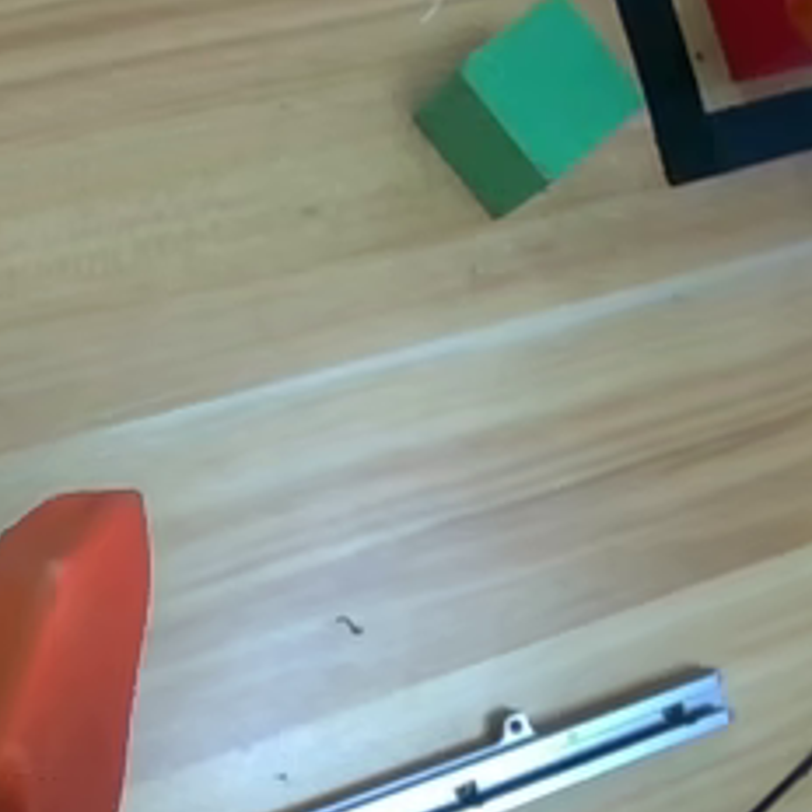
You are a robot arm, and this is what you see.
Is the breadth of the green cube smaller than 8 cm?
Options: No | Yes
=> Yes
